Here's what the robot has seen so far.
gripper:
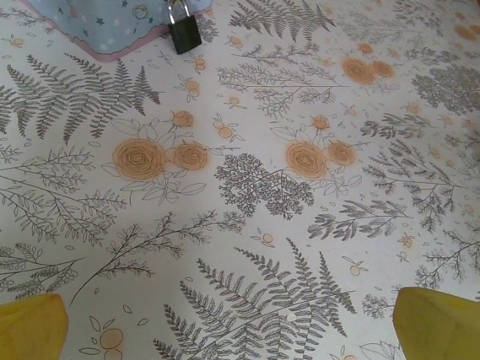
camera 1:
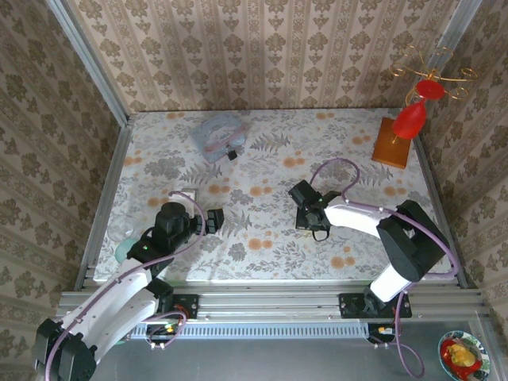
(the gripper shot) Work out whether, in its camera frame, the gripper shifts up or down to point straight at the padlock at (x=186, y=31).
Up.

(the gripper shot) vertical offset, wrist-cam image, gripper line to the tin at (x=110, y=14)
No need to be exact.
Up: 0.08 m.

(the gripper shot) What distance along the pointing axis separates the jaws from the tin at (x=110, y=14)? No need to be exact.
~0.23 m.

